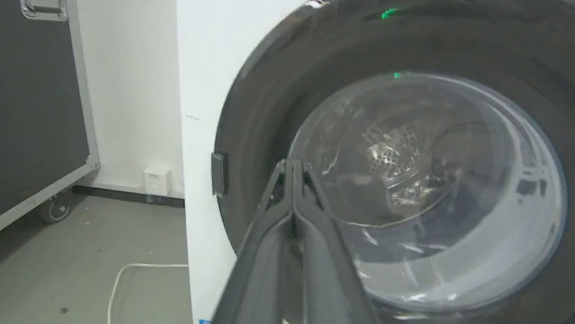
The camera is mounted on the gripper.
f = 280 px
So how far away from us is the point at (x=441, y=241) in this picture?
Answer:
439 millimeters.
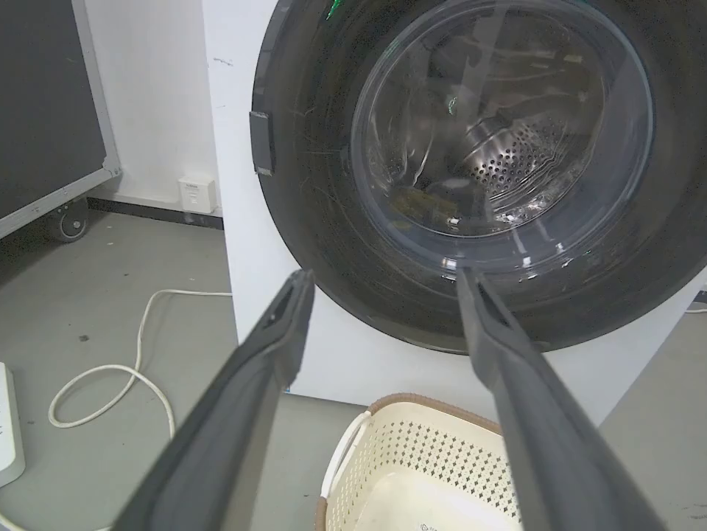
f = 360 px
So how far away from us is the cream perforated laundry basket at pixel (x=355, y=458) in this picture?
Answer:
476 millimeters.
